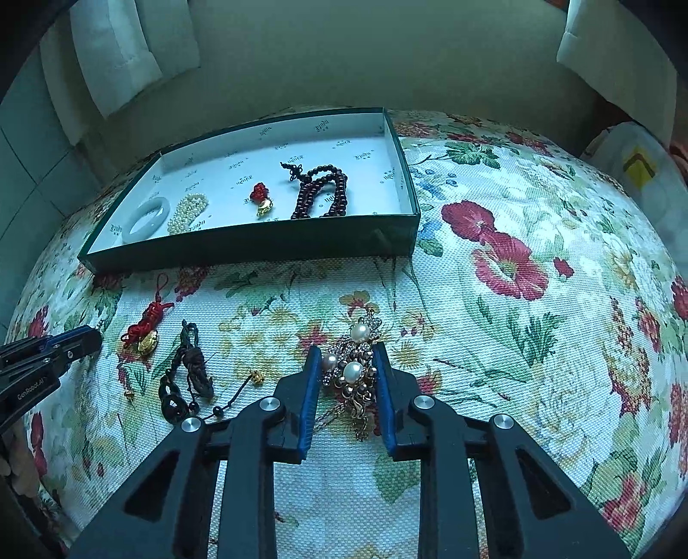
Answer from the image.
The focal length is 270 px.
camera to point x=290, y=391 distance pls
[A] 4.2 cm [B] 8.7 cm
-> B
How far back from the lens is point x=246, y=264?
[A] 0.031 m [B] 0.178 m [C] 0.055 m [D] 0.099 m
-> B
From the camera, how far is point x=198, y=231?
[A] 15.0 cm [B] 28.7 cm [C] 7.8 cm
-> A
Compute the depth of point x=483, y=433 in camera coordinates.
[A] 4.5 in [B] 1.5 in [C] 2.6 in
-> C
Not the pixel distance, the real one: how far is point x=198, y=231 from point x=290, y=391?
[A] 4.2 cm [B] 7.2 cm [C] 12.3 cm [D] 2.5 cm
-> C
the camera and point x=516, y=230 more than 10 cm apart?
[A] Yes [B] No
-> A
